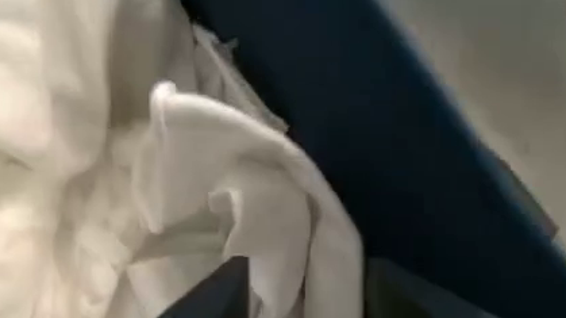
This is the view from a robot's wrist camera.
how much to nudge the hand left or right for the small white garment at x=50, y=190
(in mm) left 90 millimeters
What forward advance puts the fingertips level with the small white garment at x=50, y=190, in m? about 0.054 meters
